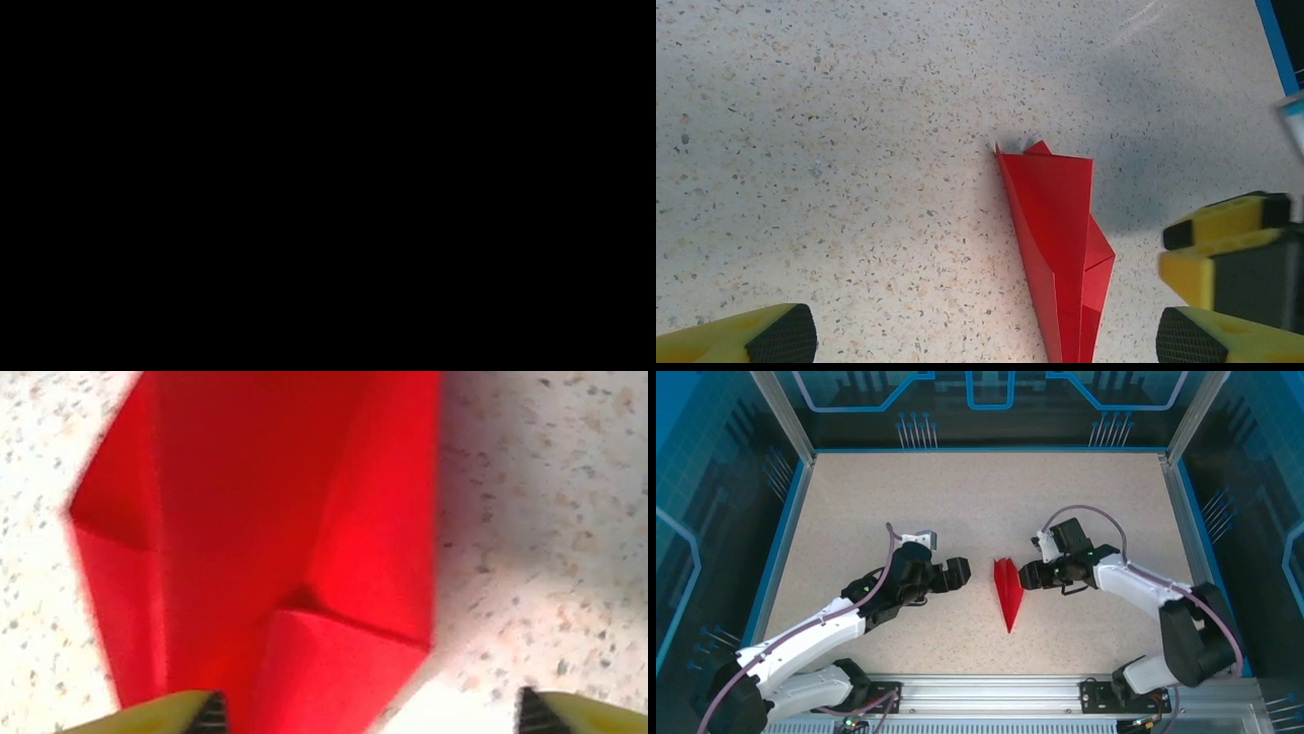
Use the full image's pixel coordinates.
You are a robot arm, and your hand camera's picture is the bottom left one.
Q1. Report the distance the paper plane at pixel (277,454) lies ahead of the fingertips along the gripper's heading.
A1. 5.7cm

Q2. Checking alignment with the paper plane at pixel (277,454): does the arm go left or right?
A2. left

